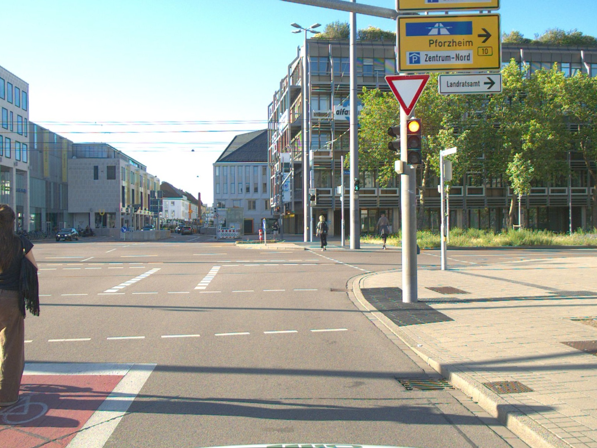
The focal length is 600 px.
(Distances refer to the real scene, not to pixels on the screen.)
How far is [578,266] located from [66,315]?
51.1ft

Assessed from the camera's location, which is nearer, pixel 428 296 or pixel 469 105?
pixel 428 296

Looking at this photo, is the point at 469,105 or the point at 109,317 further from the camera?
the point at 469,105

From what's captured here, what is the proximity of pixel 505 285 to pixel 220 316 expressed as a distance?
23.5 feet

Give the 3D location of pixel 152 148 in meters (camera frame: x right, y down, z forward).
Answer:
(-8.87, -4.36, 36.22)

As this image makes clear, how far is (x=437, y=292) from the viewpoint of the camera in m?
12.8

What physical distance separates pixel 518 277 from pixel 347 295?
529 centimetres

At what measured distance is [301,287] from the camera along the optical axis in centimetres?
1391

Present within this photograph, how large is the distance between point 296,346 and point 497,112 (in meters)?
62.2

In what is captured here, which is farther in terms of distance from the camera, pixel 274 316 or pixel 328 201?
pixel 328 201

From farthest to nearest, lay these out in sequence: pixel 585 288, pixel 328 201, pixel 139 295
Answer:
pixel 328 201, pixel 585 288, pixel 139 295

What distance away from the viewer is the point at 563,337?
7548 millimetres

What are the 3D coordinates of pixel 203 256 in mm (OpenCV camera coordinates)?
(-3943, 1288, 24946)

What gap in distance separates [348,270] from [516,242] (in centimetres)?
1533

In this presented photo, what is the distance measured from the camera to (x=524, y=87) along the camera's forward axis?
59.2 meters

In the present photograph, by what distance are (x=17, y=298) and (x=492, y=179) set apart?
237 feet

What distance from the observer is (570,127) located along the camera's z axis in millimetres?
70223

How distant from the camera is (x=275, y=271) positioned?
59.9 ft

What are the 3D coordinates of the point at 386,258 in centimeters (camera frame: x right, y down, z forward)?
(344, 129, 2375)

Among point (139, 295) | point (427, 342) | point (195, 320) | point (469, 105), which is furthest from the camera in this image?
point (469, 105)

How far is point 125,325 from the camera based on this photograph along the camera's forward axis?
8.79m

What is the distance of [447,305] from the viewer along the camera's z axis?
35.3 ft

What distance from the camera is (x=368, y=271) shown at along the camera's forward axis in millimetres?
18305
